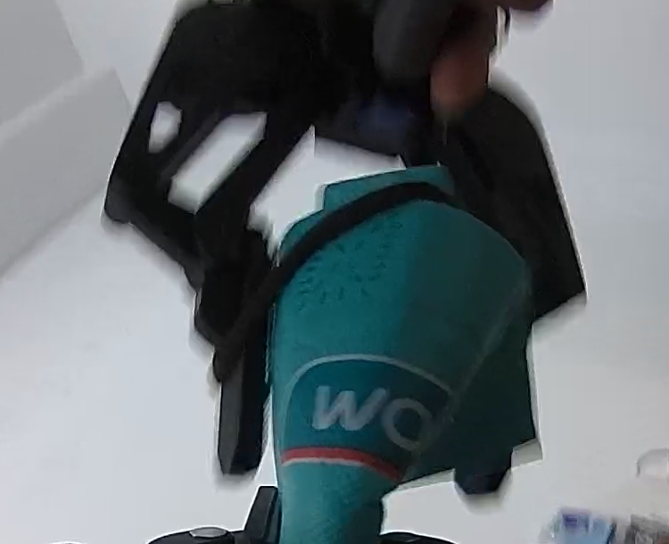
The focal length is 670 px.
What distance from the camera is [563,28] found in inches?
45.29

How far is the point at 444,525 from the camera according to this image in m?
0.834

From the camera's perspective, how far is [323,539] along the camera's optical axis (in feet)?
0.317

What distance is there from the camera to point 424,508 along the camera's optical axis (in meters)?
0.866

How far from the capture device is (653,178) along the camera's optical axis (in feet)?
4.011

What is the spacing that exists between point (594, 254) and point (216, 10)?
3.568 feet

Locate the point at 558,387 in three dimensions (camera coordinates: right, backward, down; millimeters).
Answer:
(344, -962, 170)

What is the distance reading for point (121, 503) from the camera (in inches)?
38.73

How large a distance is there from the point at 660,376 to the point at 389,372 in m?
0.957

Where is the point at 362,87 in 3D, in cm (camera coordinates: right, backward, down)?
(0.9, -20.5, -5.9)

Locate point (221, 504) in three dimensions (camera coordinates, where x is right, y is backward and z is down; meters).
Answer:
(-0.170, -0.945, 0.348)

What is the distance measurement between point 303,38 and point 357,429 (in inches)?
5.58

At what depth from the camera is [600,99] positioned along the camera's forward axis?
1.195 metres

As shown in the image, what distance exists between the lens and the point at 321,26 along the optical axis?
20.3cm

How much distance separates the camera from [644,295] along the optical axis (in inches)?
41.30
